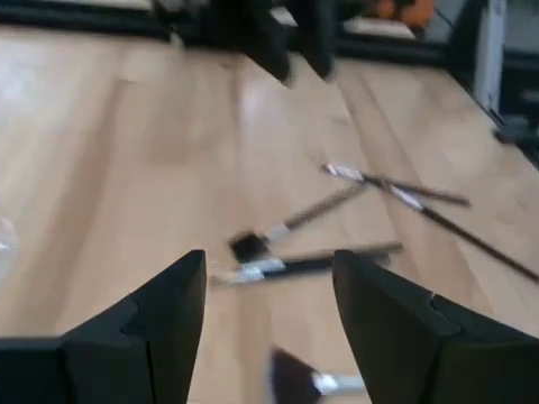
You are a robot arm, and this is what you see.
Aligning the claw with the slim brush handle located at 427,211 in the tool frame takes 15.9 cm right and 6.1 cm down.
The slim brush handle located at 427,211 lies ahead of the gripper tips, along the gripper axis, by 20.8 cm.
